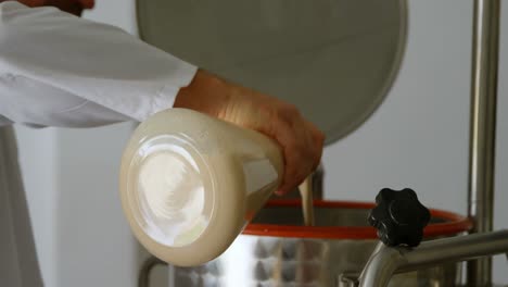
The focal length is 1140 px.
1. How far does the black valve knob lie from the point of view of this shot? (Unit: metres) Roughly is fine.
1.4
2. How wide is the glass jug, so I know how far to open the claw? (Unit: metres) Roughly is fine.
0.2
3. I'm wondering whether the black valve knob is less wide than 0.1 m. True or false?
true
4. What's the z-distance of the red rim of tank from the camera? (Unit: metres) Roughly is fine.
1.7
